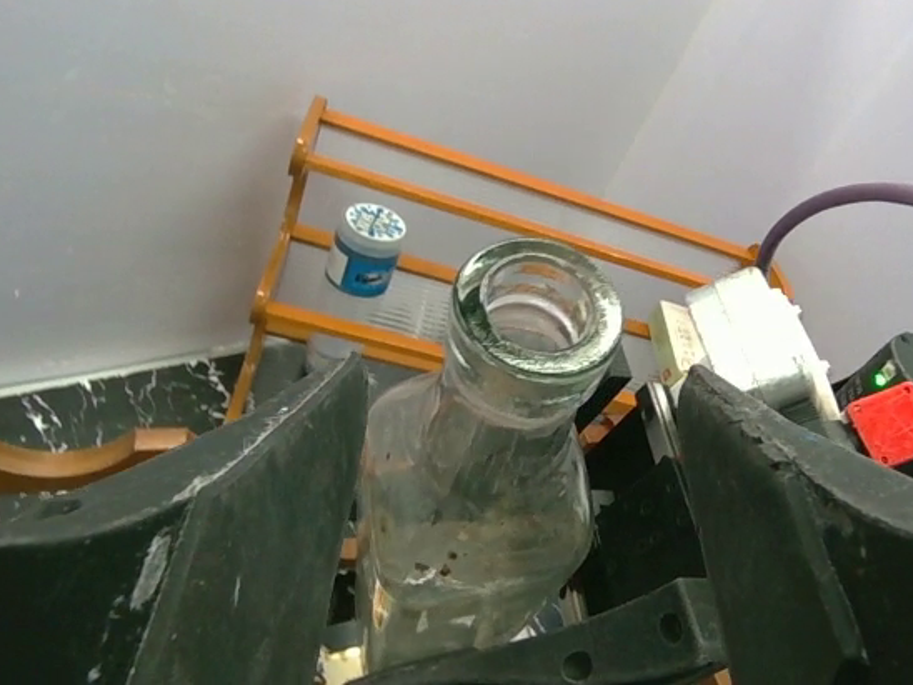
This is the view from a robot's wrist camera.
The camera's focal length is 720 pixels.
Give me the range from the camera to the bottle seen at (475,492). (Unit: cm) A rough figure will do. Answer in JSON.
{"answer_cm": 15}
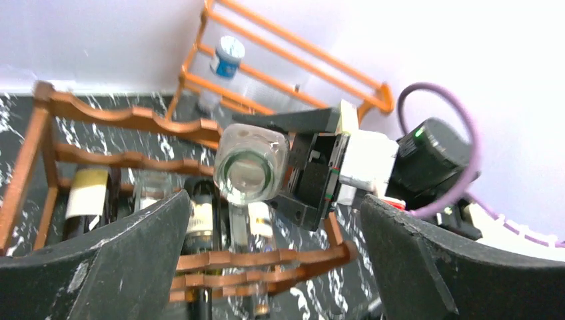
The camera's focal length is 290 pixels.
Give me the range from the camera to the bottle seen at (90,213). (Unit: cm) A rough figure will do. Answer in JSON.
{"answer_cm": 46}
